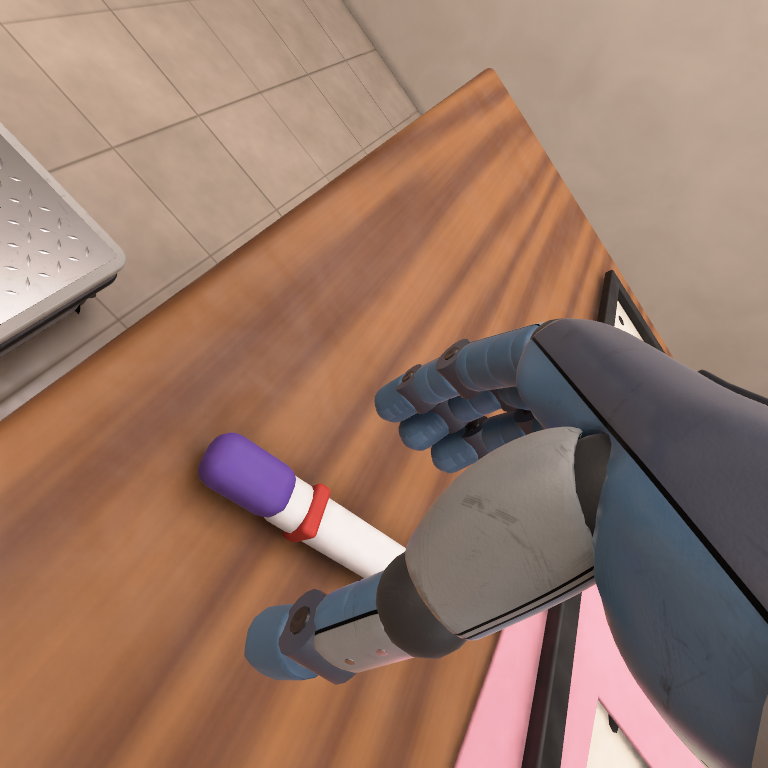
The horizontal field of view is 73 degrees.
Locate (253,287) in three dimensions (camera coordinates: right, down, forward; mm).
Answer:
(-82, -60, 323)

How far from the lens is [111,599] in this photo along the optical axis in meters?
0.21

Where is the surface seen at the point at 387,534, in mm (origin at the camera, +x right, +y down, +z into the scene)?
(2, 97, 332)

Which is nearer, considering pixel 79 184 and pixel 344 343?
pixel 344 343

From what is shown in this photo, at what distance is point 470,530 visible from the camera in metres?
0.08

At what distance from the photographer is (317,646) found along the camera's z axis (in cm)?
10.1

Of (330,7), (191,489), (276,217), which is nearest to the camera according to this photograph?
(191,489)

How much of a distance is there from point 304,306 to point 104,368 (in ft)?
0.45

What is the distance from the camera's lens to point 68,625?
0.20 m

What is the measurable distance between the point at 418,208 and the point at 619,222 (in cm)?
208.4

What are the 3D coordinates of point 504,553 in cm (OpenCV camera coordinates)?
(1.8, 2.5, 7.7)

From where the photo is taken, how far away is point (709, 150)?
1.97 meters

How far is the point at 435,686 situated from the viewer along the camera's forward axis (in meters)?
0.32

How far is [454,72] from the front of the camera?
214.0 cm

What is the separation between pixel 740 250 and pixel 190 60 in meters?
2.16

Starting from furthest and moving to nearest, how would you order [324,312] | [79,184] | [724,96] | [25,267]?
[724,96] → [79,184] → [25,267] → [324,312]

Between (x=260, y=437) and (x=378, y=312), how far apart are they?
15.5 centimetres

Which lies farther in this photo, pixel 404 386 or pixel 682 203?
pixel 682 203

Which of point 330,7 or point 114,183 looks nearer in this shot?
point 114,183

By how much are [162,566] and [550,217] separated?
2.335 ft

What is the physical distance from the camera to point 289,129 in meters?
1.61

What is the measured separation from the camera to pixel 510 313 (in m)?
0.56

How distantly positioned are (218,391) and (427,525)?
0.22 meters
